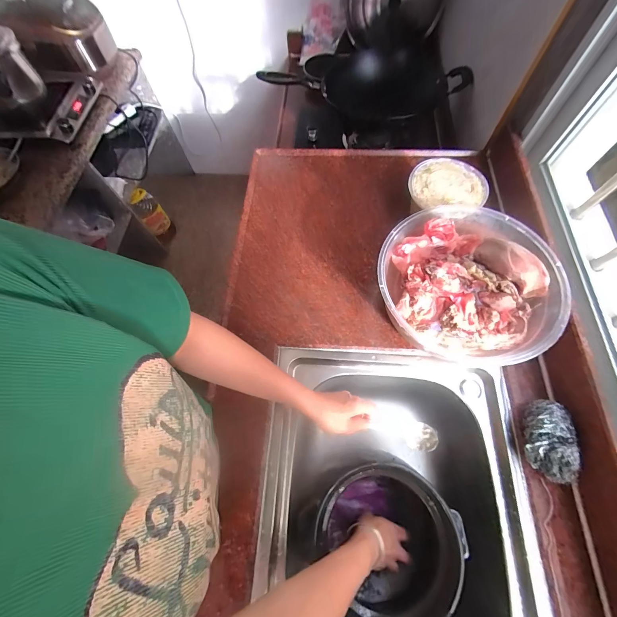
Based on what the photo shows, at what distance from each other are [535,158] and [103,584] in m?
0.865

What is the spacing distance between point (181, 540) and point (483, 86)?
153.7 cm

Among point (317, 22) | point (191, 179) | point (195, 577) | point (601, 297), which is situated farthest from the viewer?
point (191, 179)

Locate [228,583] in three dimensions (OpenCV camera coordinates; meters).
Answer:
(-0.111, 0.382, 0.393)

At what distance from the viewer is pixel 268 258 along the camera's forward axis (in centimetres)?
61.1

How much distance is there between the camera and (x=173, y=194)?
1703mm

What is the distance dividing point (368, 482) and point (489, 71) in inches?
55.80

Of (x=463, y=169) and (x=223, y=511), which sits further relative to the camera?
(x=463, y=169)

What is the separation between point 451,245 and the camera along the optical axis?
0.519m

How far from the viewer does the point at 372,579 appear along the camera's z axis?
19.94 inches

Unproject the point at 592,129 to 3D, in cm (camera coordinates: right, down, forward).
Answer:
(57.2, -36.1, 57.1)

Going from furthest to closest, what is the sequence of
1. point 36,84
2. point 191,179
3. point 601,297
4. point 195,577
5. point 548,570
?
point 191,179 > point 36,84 > point 601,297 > point 548,570 > point 195,577

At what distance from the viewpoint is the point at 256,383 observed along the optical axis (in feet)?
1.304

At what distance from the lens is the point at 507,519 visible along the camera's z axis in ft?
1.401

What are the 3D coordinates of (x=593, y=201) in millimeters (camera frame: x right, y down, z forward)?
(596, -224, 594)

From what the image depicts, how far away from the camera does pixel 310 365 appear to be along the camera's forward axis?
53.3 centimetres

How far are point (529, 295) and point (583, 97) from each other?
0.372 meters

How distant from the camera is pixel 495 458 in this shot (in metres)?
0.467

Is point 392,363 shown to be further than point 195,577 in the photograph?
Yes

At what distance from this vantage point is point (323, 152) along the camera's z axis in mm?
716

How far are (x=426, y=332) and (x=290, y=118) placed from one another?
0.964 meters

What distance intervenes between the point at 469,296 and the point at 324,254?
11.23 inches

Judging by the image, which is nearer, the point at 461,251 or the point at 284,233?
the point at 461,251
